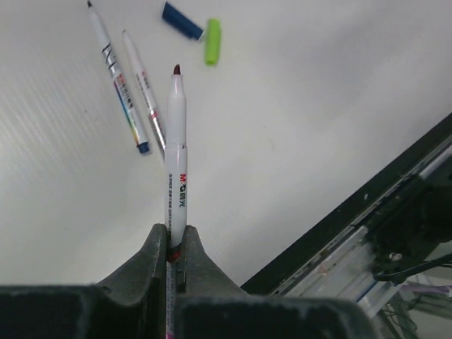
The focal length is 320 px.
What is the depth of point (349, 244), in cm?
34.4
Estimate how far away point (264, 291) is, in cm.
31.3
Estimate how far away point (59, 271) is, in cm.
24.4
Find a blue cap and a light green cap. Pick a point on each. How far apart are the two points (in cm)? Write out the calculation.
Blue cap: pixel (171, 15), depth ≈ 28.2 cm
Light green cap: pixel (213, 41), depth ≈ 29.5 cm
Gap across the image ≈ 4.2 cm
Depth gap = 29.5 - 28.2 = 1.3 cm
Distance = √(gap across the image² + depth gap²) = √(4.2² + 1.3²) = 4.4 cm
